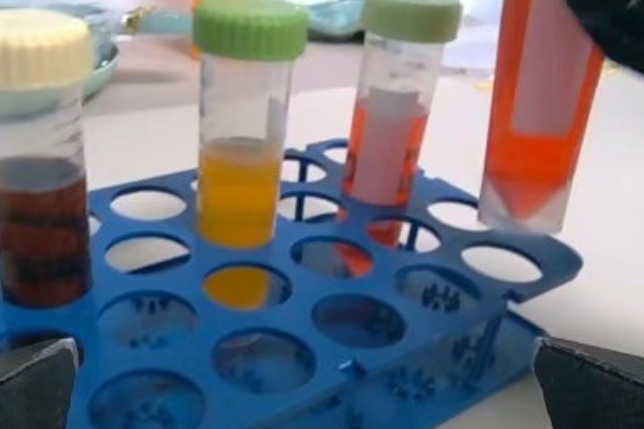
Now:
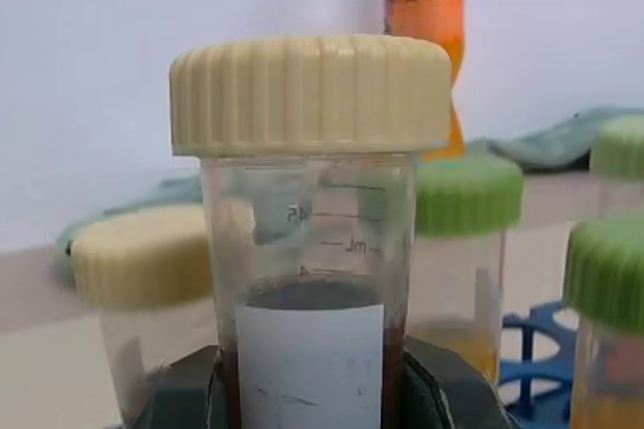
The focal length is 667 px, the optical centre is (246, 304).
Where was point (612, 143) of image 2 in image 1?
[375, 3]
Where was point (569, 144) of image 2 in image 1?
[350, 17]
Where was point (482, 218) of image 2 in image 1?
[276, 48]
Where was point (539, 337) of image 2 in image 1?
[312, 167]
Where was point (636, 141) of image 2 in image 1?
[391, 4]
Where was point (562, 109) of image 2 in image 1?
out of view
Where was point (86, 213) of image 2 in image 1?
out of view
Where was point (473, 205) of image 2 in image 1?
[271, 36]
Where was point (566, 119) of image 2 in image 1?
out of view
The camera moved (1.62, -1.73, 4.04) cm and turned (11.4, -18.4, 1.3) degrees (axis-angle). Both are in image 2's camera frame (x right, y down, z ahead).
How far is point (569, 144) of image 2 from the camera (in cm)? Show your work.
Match in image 1: (350, 17)
Lens distortion: small
With the camera's turn undone = (350, 17) rotated by (-11.4, 18.4, -1.3) degrees = (569, 139)
Disparity in y = 139 - 144 = -5 px, too small to triangulate
Estimated depth ≈ 60.3 cm
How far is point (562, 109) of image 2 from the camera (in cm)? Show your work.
Match in image 1: out of view, so can't triangulate
Estimated depth ≈ 65.1 cm
